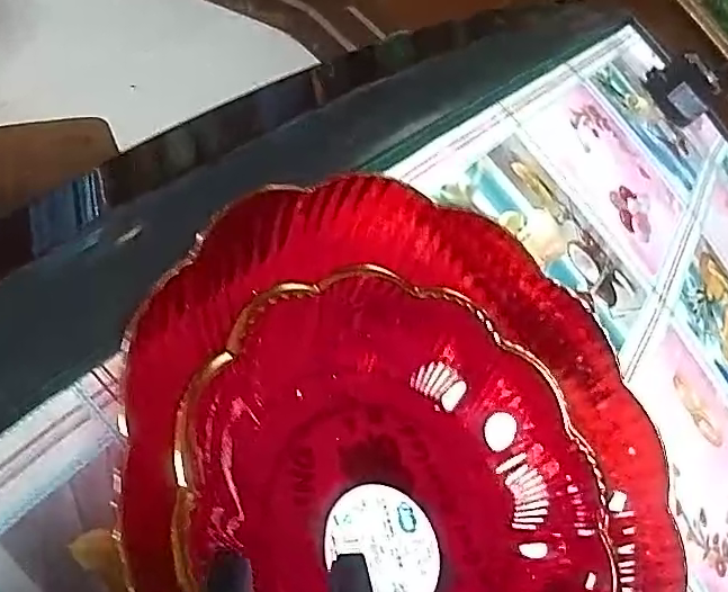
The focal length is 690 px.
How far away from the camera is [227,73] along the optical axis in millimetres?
1412

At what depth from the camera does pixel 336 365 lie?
0.213 metres

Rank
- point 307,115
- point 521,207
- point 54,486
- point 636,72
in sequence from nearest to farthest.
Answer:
1. point 54,486
2. point 307,115
3. point 521,207
4. point 636,72

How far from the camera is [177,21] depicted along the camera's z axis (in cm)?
141.6

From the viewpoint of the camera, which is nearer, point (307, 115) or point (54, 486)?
point (54, 486)

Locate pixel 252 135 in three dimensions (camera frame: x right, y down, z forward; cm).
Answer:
(-4.4, -6.6, 27.4)

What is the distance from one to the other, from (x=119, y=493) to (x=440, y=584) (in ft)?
0.392

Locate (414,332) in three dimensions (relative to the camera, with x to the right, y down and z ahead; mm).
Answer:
(16, 12, 223)

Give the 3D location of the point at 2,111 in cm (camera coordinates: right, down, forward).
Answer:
(-61.4, -34.1, 106.7)

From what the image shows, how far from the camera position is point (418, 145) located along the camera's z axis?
32.8 cm

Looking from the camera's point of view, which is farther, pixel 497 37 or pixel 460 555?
pixel 497 37

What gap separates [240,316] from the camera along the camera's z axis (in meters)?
0.183

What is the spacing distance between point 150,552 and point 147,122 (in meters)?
1.216

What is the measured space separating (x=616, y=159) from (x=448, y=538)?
33.5 centimetres

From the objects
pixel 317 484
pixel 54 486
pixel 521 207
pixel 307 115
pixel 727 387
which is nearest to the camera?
pixel 54 486

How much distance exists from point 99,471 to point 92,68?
4.101 ft

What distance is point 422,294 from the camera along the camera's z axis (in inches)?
8.77

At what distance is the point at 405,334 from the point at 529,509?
7.3 centimetres

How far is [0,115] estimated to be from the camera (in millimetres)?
1063

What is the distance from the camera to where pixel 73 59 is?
1.212 meters

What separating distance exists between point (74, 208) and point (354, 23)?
4.794ft

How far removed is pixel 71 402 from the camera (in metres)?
0.173

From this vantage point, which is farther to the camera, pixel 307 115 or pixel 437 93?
pixel 437 93
